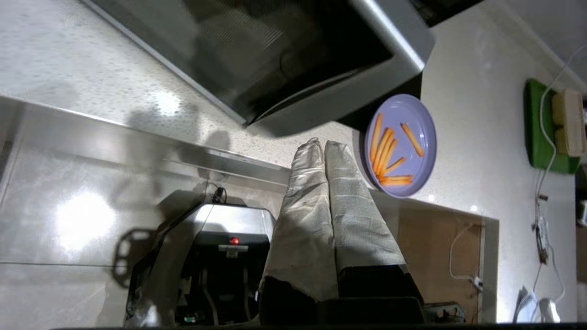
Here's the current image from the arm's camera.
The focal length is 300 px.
Find how much deeper the spot at column 185, row 298 is than the spot at column 481, row 86 in this image. [cm] Answer: 15.6 cm
What's the as-the-crow-flies distance from the spot at column 531, row 47 to the spot at column 185, row 298, in cm? Answer: 136.1 cm
Of the spot at column 450, row 52 and the spot at column 442, row 250, which one is farther from the camera? Answer: the spot at column 442, row 250
I need to know which of the spot at column 50, row 298 and the spot at column 412, row 134 is farther from the camera. Answer: the spot at column 50, row 298
What's the depth to the spot at column 531, row 47, in cm? Answer: 93.4 cm
